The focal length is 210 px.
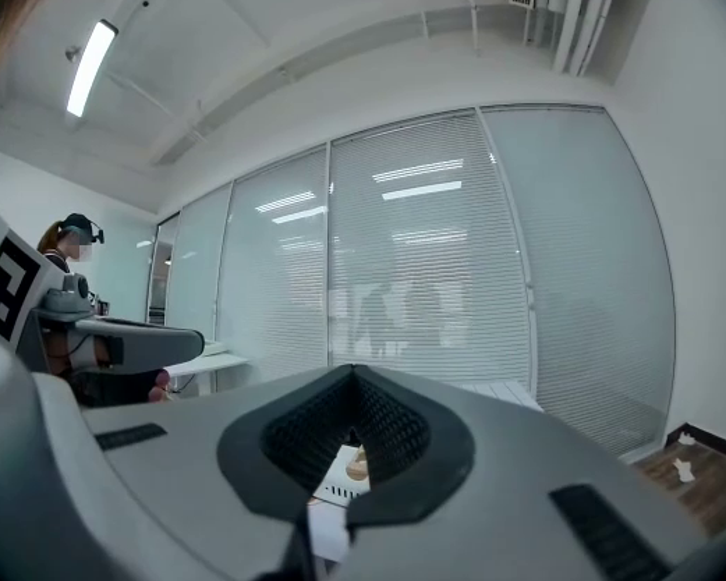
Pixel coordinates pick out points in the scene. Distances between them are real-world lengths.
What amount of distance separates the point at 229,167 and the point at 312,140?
1.030 metres

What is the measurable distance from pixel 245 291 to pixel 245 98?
7.233 ft

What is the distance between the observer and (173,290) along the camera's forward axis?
1.850 meters

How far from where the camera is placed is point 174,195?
7.001 feet

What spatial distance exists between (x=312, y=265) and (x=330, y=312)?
31.9 cm

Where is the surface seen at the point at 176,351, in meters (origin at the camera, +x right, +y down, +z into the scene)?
(-0.135, 0.049, 0.123)

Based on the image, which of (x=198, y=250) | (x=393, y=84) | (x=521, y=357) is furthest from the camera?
(x=198, y=250)

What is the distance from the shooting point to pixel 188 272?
5.795ft

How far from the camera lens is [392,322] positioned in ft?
3.551

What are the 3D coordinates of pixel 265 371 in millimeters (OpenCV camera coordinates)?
(-663, 566, 1344)

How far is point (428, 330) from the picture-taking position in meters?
1.015

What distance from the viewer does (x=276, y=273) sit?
54.10 inches

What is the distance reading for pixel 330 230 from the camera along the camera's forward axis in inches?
49.57

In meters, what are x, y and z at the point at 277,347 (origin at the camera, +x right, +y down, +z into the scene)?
(-0.554, 0.383, 1.321)

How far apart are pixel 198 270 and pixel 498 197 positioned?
2.430m

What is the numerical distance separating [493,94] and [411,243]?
4.022 ft

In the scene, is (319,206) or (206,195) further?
(206,195)

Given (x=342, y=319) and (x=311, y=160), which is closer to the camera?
(x=342, y=319)

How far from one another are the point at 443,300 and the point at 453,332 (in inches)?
6.36

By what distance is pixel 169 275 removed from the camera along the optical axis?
1917mm

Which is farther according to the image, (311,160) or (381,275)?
(311,160)

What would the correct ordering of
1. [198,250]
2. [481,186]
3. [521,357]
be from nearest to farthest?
[521,357], [481,186], [198,250]

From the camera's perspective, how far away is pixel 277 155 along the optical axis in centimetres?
147.7
